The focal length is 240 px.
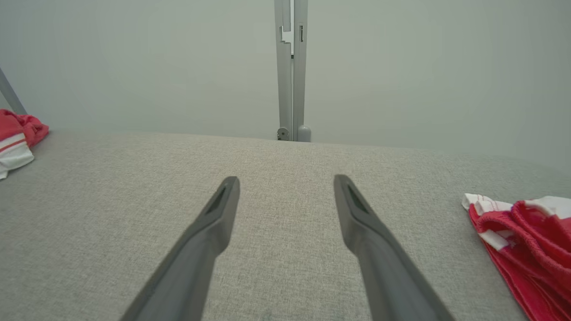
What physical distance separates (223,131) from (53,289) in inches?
22.32

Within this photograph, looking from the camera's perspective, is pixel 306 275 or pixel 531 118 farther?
pixel 531 118

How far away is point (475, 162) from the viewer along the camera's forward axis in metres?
0.326

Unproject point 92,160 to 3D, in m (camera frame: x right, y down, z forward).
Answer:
(-0.282, 0.001, 0.330)

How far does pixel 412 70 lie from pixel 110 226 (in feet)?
2.058

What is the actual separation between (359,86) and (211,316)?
0.569 m

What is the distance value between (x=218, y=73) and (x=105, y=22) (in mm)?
306

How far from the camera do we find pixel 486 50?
19.21 inches

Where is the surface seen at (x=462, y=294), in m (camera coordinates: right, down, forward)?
(0.134, 0.102, 0.176)

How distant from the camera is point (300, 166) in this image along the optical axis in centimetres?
31.4

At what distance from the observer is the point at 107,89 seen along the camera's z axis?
2.173 feet

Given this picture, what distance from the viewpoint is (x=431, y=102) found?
57.4 cm

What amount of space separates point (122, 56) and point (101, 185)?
1.635ft

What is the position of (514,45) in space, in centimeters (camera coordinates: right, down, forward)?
(46.1, -23.3, 47.0)

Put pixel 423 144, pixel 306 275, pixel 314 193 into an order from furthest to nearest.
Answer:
pixel 423 144 → pixel 314 193 → pixel 306 275

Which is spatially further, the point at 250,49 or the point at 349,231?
the point at 250,49

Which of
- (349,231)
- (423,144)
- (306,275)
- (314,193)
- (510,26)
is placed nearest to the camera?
(349,231)

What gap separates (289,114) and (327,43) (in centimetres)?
20.0

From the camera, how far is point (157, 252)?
20.4 centimetres

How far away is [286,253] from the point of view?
203 millimetres

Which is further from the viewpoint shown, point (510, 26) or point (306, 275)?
point (510, 26)

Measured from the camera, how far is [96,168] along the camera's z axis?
1.026 ft

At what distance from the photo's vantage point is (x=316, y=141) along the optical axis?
0.691m
